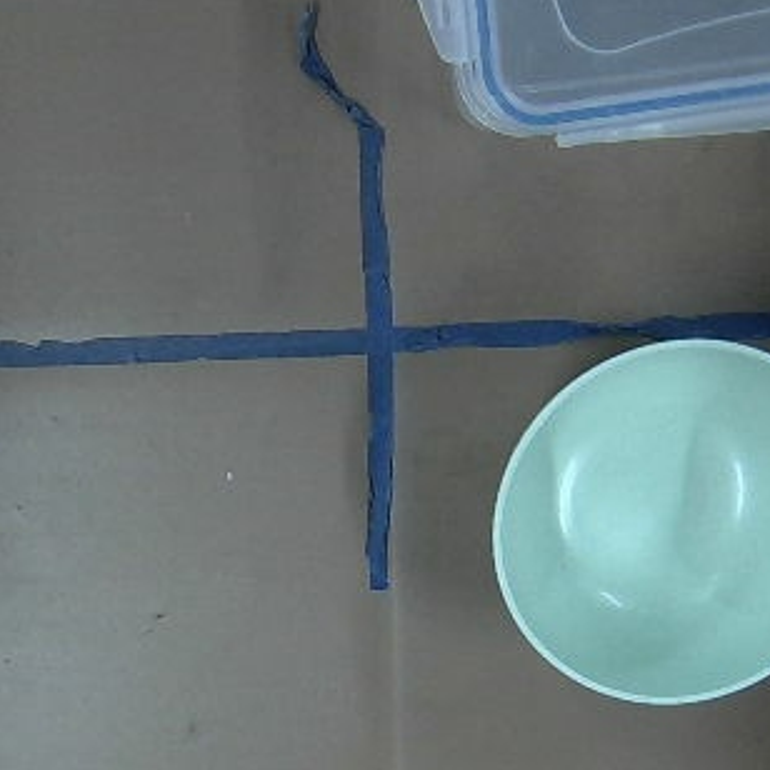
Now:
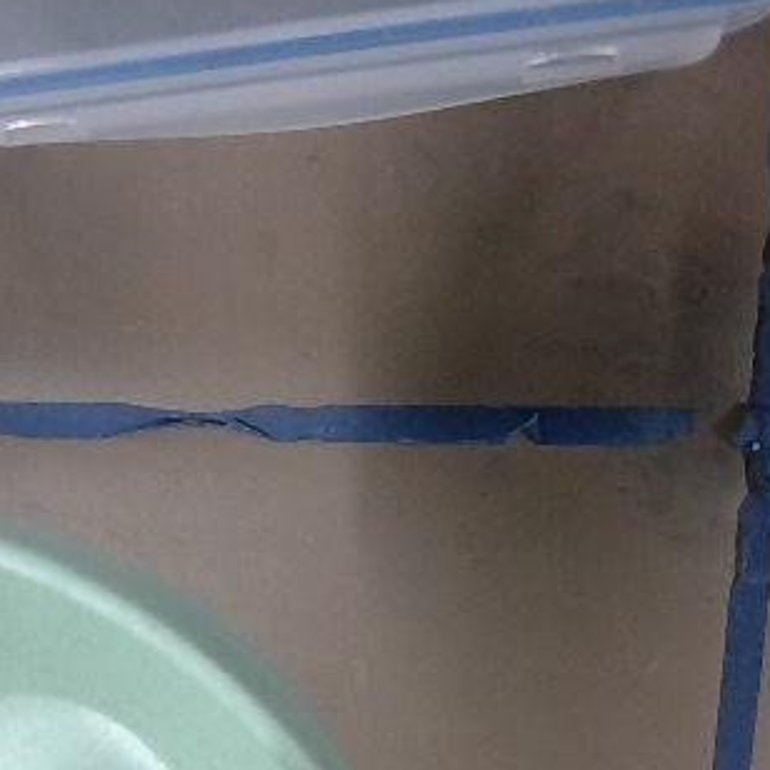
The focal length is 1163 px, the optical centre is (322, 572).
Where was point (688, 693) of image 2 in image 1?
out of view
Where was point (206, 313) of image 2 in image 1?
[626, 255]
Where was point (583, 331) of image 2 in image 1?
out of view
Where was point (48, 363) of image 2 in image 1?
[514, 294]
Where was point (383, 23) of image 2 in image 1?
out of view
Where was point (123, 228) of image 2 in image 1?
[573, 199]
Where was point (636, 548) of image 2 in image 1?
out of view
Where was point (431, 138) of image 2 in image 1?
out of view
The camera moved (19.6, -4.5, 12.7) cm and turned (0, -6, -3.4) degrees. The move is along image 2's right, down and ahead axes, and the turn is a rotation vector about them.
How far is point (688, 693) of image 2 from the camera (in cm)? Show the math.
Match in image 1: out of view, so can't triangulate
Depth: about 30.8 cm
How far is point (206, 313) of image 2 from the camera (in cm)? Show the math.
Match in image 1: (626, 255)
Lens distortion: small
Without the rotation = (626, 255) rotated by (0, 6, 3.4) degrees = (779, 267)
Shift in x = 779 - 206 = 573 px
Pixels from centre = 779 - 322 = 457 px
Depth = (focal length * move right - pixels from centre * move ahead) / shift = (1163 * 19.6 - 457 * 12.7) / 573 = (22794.8 - 5803.9) / 573 = 16990.9 / 573 = 29.7 cm
